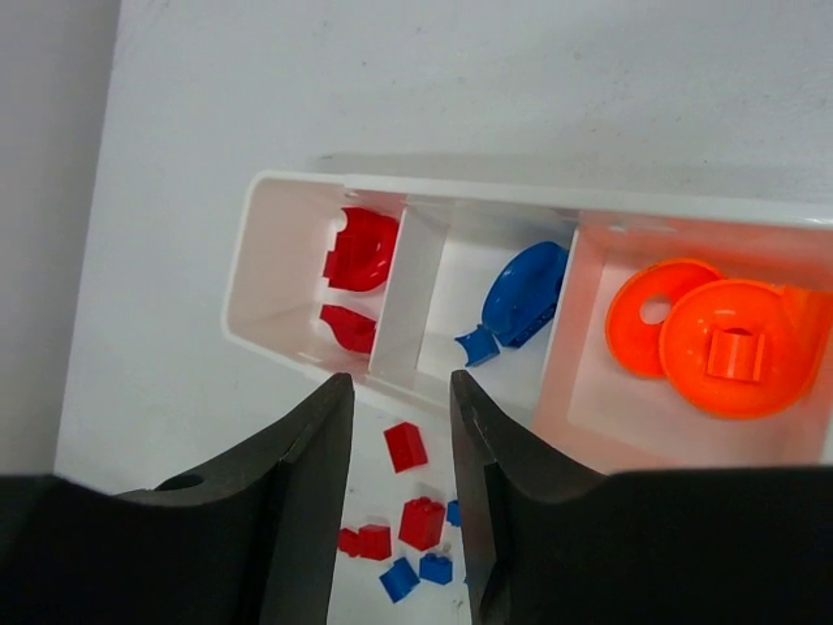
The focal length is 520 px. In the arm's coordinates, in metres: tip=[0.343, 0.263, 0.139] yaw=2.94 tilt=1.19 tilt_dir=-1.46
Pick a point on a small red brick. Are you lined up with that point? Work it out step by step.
Small red brick: pixel (404, 439)
Going straight down, the gripper lands at: (556, 396)
Gap right in the image ≈ -0.081 m
Gap up in the image ≈ -0.020 m
Image right, in the arm's axes = (cos(yaw), sin(yaw)) = (cos(2.94), sin(2.94)) = (-0.980, 0.200)
Image up, in the arm's axes = (-sin(yaw), cos(yaw)) = (-0.200, -0.980)
Move = gap right * image right + gap up * image up = -0.081 * (-0.980, 0.200) + (-0.020) * (-0.200, -0.980) = (0.083, 0.003) m
Goal = tip + move = (0.343, 0.263) + (0.083, 0.003) = (0.426, 0.266) m
Length of the move = sqrt(0.083^2 + 0.003^2) = 0.083 m
Lined up (within 0.02 m)? 0.083 >= 0.02, so no
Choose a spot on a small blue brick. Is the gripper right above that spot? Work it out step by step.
Small blue brick: pixel (400, 580)
Going straight down, the gripper lands at: (556, 396)
Gap right in the image ≈ -0.092 m
Gap up in the image ≈ -0.092 m
Image right, in the arm's axes = (cos(yaw), sin(yaw)) = (cos(2.94), sin(2.94)) = (-0.980, 0.200)
Image up, in the arm's axes = (-sin(yaw), cos(yaw)) = (-0.200, -0.980)
Move = gap right * image right + gap up * image up = -0.092 * (-0.980, 0.200) + (-0.092) * (-0.200, -0.980) = (0.109, 0.072) m
Goal = tip + move = (0.343, 0.263) + (0.109, 0.072) = (0.452, 0.335) m
Length of the move = sqrt(0.109^2 + 0.072^2) = 0.131 m
Lined up (within 0.02 m)? 0.131 >= 0.02, so no
